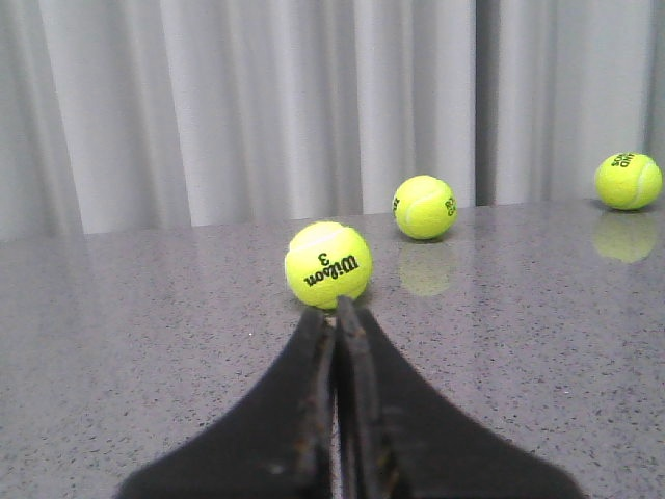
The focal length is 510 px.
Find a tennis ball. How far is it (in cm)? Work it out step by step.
Pixel: (328, 257)
Opposite edges: (288, 283), (366, 244)
Size in pixels = √((366 - 288)² + (283 - 244)²) = 87 px
Physical size ≈ 6.7 cm
Depth = focal length · physical size / size in pixels = 510 · 6.7 / 87 = 39.3 cm
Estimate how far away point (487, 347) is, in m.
0.33
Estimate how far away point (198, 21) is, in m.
0.61
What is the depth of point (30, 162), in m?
0.68
